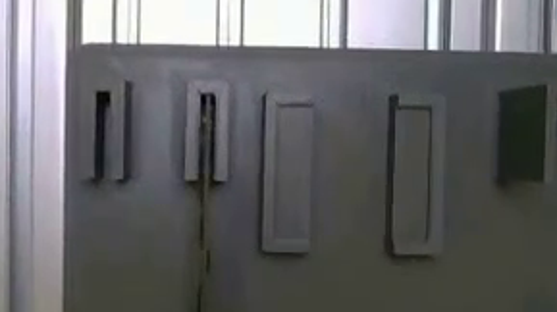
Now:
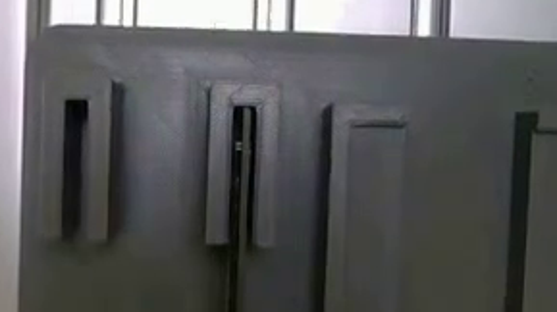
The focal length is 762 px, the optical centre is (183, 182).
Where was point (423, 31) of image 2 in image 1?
[328, 41]
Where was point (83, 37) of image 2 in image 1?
[105, 51]
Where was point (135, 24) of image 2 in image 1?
[138, 42]
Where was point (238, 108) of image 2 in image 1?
[203, 95]
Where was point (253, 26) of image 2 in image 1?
[216, 42]
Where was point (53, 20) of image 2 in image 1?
[84, 40]
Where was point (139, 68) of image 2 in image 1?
[142, 71]
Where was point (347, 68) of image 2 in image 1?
[277, 68]
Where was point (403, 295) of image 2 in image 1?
[316, 216]
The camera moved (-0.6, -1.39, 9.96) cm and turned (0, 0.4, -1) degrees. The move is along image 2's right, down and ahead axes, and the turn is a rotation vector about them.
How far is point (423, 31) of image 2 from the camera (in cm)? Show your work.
In image 1: (328, 41)
Lens distortion: small
Without the rotation = (328, 41) rotated by (0, -0.4, 1) degrees = (325, 44)
Shift in x = 325 - 423 = -98 px
Pixels from centre = 325 - 183 = 142 px
Depth = (focal length * move right - pixels from centre * move ahead) / shift = (762 * (-0.6) - 142 * 9.96) / (-98) = (-457.2 - 1414.32) / (-98) = -1871.52 / (-98) = 19.1 cm
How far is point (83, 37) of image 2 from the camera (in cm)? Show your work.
In image 1: (105, 51)
Lens distortion: small
Without the rotation = (105, 51) rotated by (0, -0.4, 1) degrees = (102, 50)
Shift in x = 102 - 83 = 19 px
Pixels from centre = 102 - 183 = -81 px
Depth = (focal length * move right - pixels from centre * move ahead) / shift = (762 * (-0.6) - (-81) * 9.96) / 19 = (-457.2 - (-806.76)) / 19 = 349.56 / 19 = 18.4 cm
